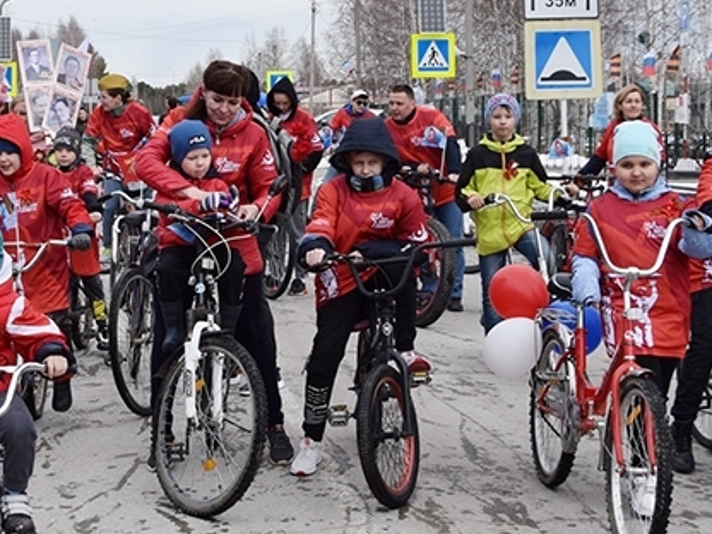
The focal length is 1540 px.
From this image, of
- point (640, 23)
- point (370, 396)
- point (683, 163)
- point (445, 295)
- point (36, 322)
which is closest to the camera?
point (36, 322)

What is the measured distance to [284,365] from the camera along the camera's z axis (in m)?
11.2

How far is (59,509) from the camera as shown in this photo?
7.26 meters

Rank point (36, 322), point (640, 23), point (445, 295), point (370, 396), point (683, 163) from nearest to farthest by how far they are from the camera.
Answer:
point (36, 322) < point (370, 396) < point (445, 295) < point (683, 163) < point (640, 23)

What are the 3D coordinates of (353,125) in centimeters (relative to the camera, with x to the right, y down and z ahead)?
(-1, -67, 735)

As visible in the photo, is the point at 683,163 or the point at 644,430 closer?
the point at 644,430

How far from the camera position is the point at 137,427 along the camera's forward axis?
9163 millimetres

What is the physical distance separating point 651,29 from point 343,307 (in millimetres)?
46882

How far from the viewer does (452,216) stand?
14.0 m

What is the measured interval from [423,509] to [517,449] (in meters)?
1.43

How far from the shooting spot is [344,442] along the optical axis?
28.5 feet

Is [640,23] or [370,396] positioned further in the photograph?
[640,23]

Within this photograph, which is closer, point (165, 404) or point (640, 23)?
point (165, 404)

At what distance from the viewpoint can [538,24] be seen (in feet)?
43.3

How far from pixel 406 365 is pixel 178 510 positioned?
126 centimetres

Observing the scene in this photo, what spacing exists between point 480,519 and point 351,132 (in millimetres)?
1921

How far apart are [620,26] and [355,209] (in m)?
53.7

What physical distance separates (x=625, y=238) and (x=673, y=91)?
147ft

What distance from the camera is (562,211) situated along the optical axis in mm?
8219

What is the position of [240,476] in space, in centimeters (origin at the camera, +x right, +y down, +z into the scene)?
(-52, 95, 693)

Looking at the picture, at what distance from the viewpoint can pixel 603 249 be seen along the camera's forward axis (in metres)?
6.83

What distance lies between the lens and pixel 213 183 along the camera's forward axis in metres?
7.87

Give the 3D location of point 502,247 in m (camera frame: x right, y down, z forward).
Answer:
(1.07, -0.14, 11.21)
